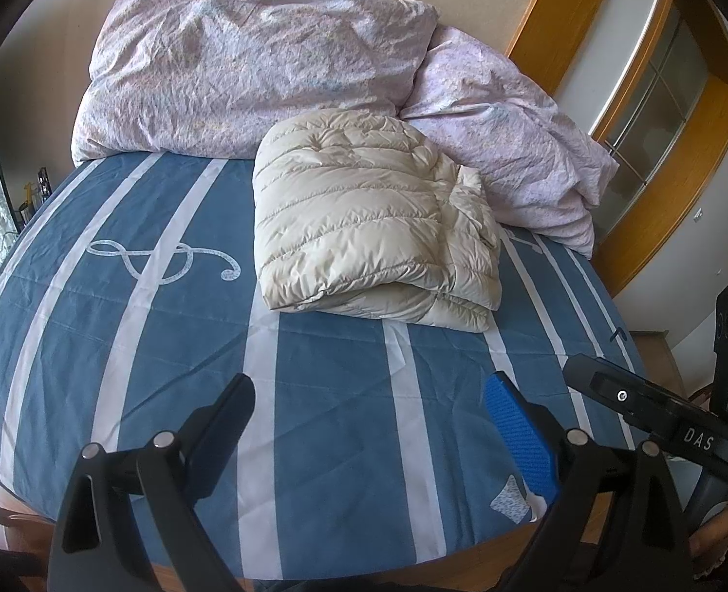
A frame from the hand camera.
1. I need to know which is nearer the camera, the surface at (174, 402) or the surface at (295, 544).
The nearer one is the surface at (295, 544).
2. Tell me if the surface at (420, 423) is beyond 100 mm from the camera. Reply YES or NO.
YES.
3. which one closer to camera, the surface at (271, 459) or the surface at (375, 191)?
Going with the surface at (271, 459).
